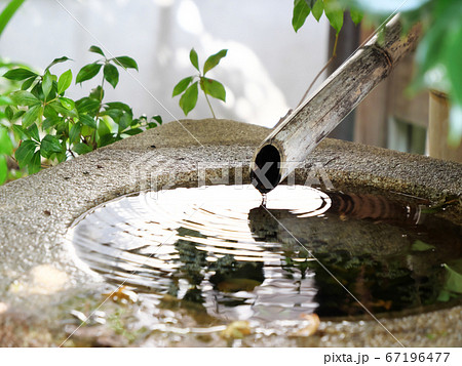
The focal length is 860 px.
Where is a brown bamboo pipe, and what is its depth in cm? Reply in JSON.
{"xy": [329, 106], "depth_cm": 115.2}
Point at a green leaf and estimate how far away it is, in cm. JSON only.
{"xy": [189, 98], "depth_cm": 145.6}
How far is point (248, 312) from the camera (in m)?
0.91
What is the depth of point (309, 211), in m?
1.11
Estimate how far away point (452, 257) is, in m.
1.00
